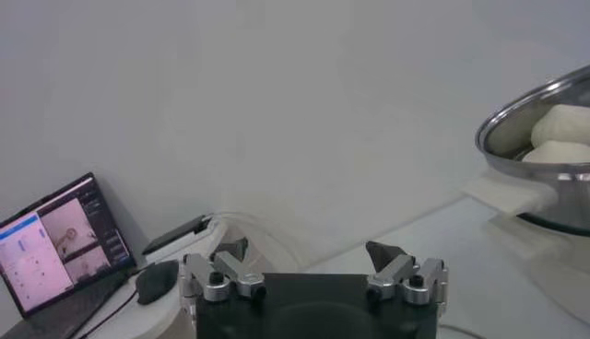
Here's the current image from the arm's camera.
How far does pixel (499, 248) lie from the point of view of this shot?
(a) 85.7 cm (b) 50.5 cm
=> (b) 50.5 cm
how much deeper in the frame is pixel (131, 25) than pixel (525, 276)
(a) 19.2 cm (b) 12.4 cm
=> (a) 19.2 cm
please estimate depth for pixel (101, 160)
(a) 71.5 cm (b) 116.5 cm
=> (a) 71.5 cm
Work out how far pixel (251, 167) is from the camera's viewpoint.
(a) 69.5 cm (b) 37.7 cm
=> (a) 69.5 cm
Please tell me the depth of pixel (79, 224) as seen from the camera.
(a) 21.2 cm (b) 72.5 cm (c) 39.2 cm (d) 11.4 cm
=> (b) 72.5 cm
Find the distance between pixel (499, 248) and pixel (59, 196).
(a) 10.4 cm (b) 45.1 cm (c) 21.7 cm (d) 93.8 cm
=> (d) 93.8 cm
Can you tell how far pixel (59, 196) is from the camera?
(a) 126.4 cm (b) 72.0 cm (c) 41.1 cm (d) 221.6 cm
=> (b) 72.0 cm
